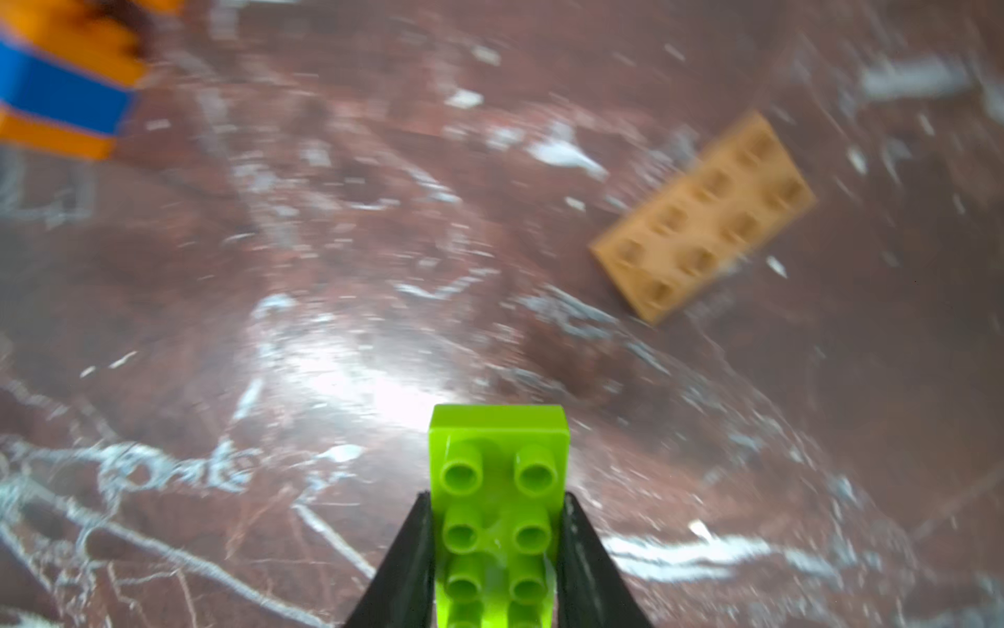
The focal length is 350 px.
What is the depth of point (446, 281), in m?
0.14
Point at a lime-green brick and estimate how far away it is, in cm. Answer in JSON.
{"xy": [497, 448], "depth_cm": 8.0}
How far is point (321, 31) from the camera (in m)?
0.12
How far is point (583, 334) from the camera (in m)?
0.14
